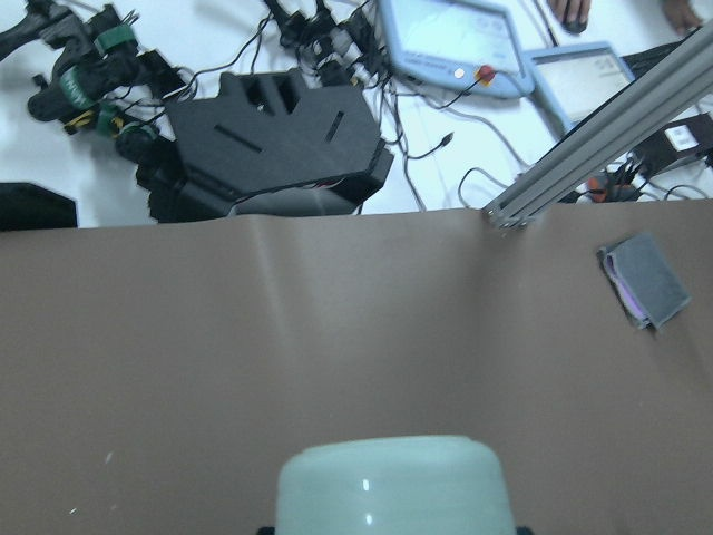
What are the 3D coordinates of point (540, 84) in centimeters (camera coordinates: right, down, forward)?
(34.8, -35.3, 98.2)

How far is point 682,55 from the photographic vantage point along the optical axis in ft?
1.471

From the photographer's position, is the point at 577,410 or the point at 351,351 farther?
the point at 577,410

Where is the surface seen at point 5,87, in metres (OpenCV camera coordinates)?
(-0.391, -0.203, 0.572)

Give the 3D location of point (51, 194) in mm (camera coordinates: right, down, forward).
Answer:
(-246, -61, 417)

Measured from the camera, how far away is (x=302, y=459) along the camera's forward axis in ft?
0.448

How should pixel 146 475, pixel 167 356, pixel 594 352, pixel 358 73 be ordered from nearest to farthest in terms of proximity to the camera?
1. pixel 146 475
2. pixel 167 356
3. pixel 594 352
4. pixel 358 73

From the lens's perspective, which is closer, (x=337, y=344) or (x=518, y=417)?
(x=337, y=344)

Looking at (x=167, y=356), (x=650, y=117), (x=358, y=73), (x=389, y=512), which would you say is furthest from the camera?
(x=358, y=73)

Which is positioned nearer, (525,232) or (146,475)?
(146,475)

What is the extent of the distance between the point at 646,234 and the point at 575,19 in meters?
0.609

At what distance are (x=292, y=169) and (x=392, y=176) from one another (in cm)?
27.7

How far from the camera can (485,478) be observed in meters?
0.132

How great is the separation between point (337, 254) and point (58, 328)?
10.73 inches

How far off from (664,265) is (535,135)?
1.089 ft

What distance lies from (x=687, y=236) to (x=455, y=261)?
0.485 metres

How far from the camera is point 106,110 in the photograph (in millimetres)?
556

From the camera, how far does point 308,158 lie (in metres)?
0.559

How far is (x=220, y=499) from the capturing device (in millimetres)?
428

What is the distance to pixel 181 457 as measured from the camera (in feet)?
1.408

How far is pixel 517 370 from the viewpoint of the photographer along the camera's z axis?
603mm

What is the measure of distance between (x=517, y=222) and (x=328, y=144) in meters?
0.272

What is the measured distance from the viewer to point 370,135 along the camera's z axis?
0.620m
